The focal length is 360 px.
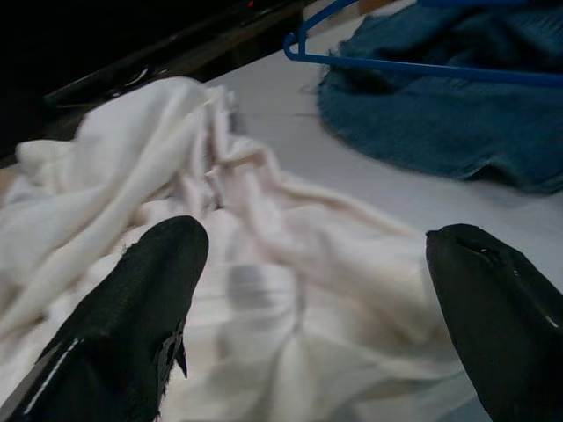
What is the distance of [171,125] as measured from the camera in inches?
10.86

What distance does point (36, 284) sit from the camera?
0.186 m

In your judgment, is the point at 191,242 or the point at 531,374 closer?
the point at 531,374

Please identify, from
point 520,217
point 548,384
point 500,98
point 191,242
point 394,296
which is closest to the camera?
point 548,384

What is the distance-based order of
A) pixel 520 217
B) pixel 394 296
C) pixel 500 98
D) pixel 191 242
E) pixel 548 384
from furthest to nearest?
pixel 500 98 > pixel 520 217 > pixel 394 296 > pixel 191 242 > pixel 548 384

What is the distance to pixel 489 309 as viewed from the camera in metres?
0.072

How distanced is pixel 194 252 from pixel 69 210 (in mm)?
164

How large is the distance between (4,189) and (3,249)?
8.1cm

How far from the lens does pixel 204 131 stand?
262mm

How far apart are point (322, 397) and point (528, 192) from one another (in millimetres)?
156

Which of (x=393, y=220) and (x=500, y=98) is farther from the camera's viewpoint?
(x=500, y=98)

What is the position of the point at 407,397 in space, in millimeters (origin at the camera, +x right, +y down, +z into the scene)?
(45, 67, 129)

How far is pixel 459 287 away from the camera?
83 mm

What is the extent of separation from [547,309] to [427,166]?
182mm

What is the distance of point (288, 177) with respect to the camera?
0.709 ft

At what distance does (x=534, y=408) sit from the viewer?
6.2 cm

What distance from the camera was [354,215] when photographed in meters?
0.175

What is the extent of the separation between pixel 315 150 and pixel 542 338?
25.8 centimetres

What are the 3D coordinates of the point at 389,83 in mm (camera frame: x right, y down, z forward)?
(97, -120, 328)

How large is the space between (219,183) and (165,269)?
6.16 inches

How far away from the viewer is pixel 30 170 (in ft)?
1.001

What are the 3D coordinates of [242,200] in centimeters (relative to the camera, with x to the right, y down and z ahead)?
(-2.5, -0.8, 20.9)

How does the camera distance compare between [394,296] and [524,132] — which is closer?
[394,296]
